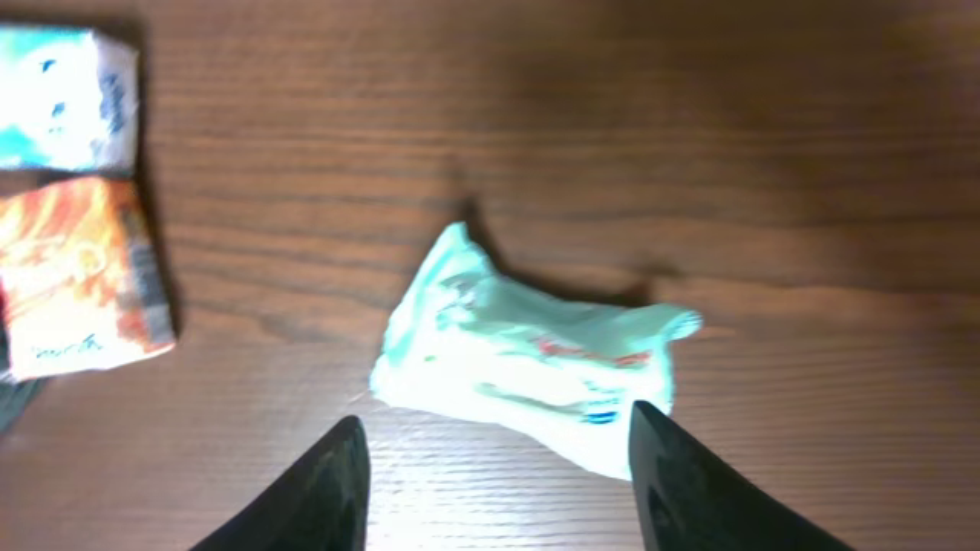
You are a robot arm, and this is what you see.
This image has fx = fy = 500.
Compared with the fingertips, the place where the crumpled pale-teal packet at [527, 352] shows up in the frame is higher.
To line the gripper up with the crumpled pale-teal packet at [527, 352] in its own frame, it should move 15 millimetres to the right and 30 millimetres down.
